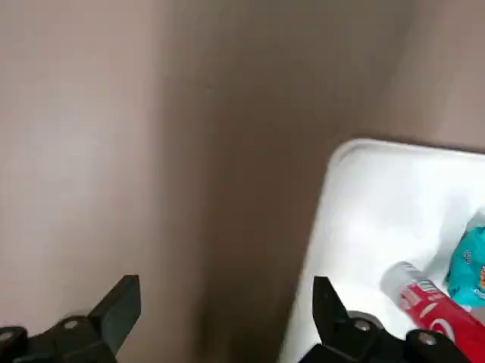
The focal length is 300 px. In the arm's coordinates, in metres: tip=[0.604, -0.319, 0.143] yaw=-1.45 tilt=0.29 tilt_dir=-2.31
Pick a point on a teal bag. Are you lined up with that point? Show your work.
Teal bag: pixel (467, 265)
Where the gripper would land: (209, 191)
Offset right in the picture ≈ 0.296 m
Offset up in the picture ≈ -0.106 m
Picture right, in the arm's axes = (cos(yaw), sin(yaw)) = (cos(-1.45), sin(-1.45)) = (0.121, -0.993)
Picture up, in the arm's axes = (-sin(yaw), cos(yaw)) = (0.993, 0.121)
Move = offset right * picture right + offset up * picture up = 0.296 * (0.121, -0.993) + (-0.106) * (0.993, 0.121) = (-0.069, -0.307) m
Target = tip + move = (0.604, -0.319) + (-0.069, -0.307) = (0.535, -0.626) m
Length of the move = sqrt((-0.069)^2 + (-0.307)^2) = 0.315 m
Lined up (within 0.02 m)? 0.315 >= 0.02, so no
